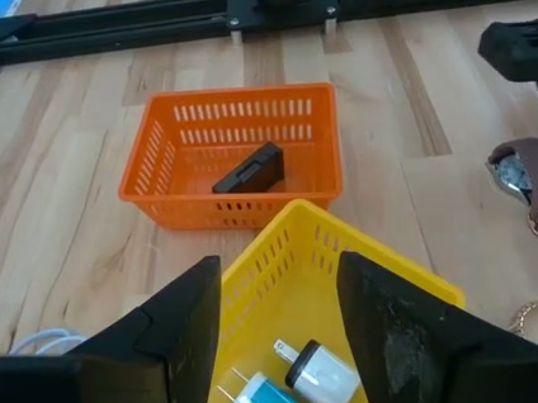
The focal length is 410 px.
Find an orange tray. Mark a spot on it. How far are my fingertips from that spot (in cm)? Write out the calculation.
Where the fingertips would meet: pixel (284, 273), depth ≈ 11.0 cm
Orange tray: pixel (165, 124), depth ≈ 35.7 cm
Ahead = object depth - fingertip depth = 35.7 - 11.0 = 24.7 cm
Right of the fingertips ≈ -8.0 cm
Down from the fingertips ≈ -8.6 cm
Straight-line distance = √(ahead² + right² + down²) = √(24.7² + (-8.0)² + (-8.6)²) = 27.4 cm
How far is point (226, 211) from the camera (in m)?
0.293
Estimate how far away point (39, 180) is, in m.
0.387
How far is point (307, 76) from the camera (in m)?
0.424
